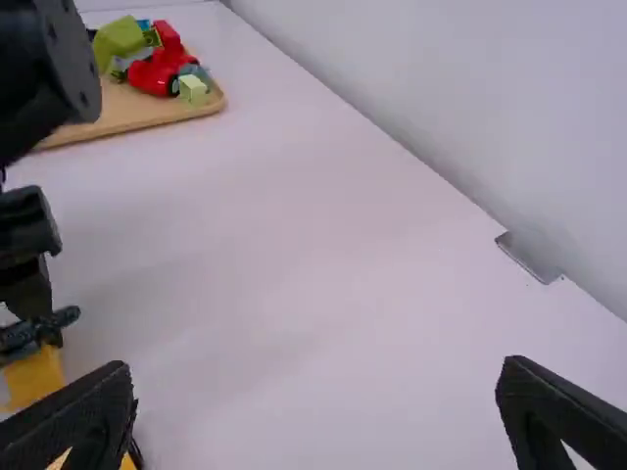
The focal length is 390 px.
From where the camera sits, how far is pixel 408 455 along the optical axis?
0.814ft

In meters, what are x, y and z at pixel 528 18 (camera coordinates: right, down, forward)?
(0.195, -0.202, 0.346)

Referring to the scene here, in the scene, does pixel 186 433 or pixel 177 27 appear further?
pixel 177 27

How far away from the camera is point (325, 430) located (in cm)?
25.3

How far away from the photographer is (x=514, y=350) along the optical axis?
1.018 ft

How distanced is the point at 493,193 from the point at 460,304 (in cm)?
16.6

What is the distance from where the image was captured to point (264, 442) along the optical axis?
24.4 centimetres

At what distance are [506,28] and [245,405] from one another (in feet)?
1.325

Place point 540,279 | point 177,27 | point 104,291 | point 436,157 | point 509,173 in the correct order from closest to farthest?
point 104,291 → point 540,279 → point 509,173 → point 436,157 → point 177,27

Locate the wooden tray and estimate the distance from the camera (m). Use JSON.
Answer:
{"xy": [138, 117], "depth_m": 0.459}

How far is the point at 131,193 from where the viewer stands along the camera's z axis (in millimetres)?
378

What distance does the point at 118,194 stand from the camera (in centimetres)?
37.5

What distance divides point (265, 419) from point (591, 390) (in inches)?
9.85

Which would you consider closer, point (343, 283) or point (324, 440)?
point (324, 440)

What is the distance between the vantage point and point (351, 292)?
33.0cm

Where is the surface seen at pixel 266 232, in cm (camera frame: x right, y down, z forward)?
(-4.5, -0.7, 36.5)

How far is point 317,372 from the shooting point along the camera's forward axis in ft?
0.914

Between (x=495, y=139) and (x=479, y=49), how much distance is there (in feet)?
0.307
